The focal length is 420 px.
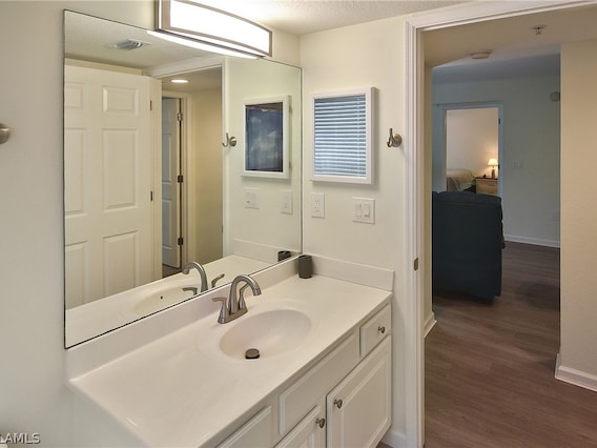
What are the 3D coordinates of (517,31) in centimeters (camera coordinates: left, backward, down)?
(-117, -222, -103)

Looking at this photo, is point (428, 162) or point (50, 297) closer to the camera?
point (50, 297)

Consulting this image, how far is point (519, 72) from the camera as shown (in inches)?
212

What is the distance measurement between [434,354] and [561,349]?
80 cm

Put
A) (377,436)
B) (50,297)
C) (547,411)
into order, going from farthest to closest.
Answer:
(547,411) > (377,436) > (50,297)

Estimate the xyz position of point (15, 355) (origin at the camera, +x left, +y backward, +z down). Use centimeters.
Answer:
(76, -112, 35)

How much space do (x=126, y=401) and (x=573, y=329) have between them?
8.81 feet

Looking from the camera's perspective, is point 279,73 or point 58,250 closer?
point 58,250

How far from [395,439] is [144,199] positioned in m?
1.64

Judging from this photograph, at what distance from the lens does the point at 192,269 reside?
173 centimetres

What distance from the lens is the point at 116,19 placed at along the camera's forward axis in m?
1.34

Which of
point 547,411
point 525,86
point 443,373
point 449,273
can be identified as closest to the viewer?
point 547,411

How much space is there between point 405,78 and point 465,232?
240 cm

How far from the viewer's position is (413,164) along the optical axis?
1.88 m

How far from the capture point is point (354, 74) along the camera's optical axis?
2.01 m

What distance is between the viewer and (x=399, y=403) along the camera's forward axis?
2.05 m

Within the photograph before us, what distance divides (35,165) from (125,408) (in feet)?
2.29

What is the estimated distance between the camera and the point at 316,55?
2.13m

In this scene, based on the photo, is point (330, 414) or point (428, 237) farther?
point (428, 237)

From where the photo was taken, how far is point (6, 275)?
3.61 feet

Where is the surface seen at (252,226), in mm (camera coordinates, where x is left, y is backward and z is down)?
(228, -2078, 13)

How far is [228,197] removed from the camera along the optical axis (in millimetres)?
1961

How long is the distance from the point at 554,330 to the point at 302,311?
2635 mm
